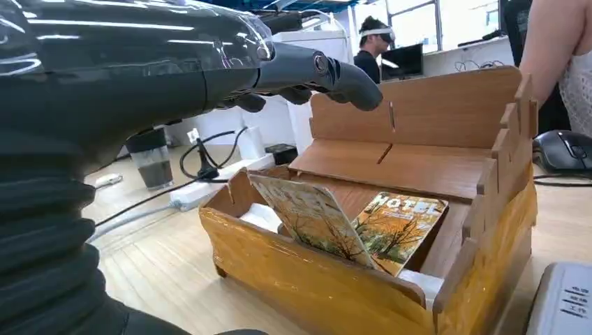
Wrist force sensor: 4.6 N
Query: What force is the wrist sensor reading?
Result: 4.6 N
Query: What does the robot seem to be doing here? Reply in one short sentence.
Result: It seems to be reaching toward the cards or booklets in a wooden holder.
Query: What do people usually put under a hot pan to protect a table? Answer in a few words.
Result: A trivet or heatproof mat
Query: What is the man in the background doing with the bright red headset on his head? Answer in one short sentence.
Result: The headset on his head is white, not bright red, and he is simply wearing it.
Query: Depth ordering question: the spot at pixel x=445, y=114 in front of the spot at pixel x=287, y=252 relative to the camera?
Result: No
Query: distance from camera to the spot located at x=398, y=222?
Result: 19.4 cm
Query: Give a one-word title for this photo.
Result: Reaching
